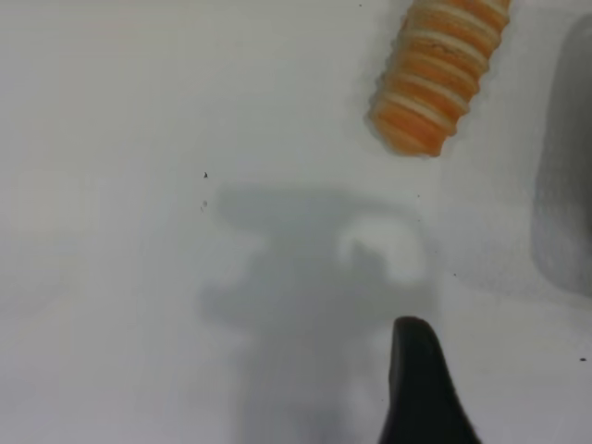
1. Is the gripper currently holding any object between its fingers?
No, it is not
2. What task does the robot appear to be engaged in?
Approaching an item to pick it up
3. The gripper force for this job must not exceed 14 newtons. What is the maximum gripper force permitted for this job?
14 newtons
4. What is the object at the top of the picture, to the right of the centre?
A ridged, bread-like item
5. Give me the range from the camera to the long bread at pixel (439, 75). Answer in a sentence.
The depth of the long bread at pixel (439, 75) is 36.2 centimetres.
6. Give me the range from the camera to pixel (183, 121). Tell me briefly.
Pixel (183, 121) sits 40.9 centimetres from the camera.
